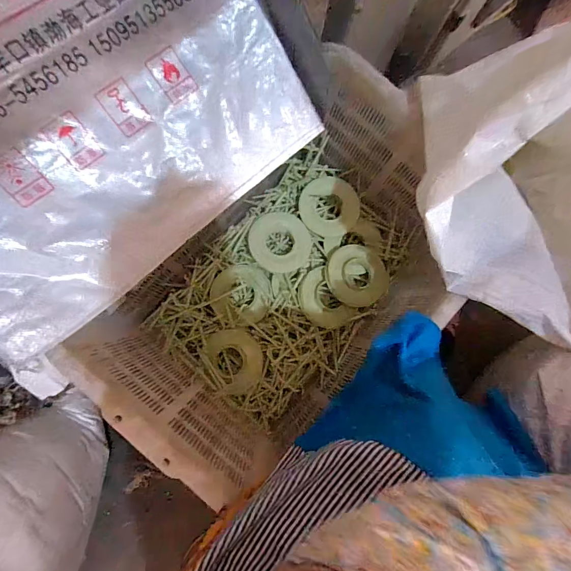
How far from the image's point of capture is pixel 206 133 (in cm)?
53.4

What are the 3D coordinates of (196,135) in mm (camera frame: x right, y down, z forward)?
(-133, -223, 529)

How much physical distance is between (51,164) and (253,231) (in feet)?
1.259

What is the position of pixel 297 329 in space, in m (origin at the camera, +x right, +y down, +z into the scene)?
(0.025, 0.091, 0.741)

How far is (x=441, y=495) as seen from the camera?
0.238 meters

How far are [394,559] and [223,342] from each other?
575 millimetres

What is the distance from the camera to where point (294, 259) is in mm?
769

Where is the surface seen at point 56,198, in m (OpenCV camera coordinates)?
(-0.303, -0.115, 0.469)

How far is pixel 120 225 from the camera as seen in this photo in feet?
1.667

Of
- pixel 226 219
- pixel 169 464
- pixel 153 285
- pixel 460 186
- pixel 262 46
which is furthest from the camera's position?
pixel 226 219

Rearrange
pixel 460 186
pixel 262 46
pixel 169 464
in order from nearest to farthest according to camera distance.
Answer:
pixel 460 186
pixel 169 464
pixel 262 46

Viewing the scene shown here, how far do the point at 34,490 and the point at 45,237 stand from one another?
0.380 metres

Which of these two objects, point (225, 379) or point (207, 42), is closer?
point (207, 42)

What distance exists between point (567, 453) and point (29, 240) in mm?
698

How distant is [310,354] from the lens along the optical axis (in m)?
0.733

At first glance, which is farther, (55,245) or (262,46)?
(262,46)

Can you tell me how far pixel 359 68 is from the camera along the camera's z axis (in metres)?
0.599

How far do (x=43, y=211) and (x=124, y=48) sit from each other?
0.240 m

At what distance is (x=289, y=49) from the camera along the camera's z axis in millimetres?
550

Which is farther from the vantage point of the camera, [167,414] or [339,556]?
[167,414]

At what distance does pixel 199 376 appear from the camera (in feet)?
2.365

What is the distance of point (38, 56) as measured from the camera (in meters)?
0.430

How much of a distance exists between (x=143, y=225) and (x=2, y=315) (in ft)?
0.692
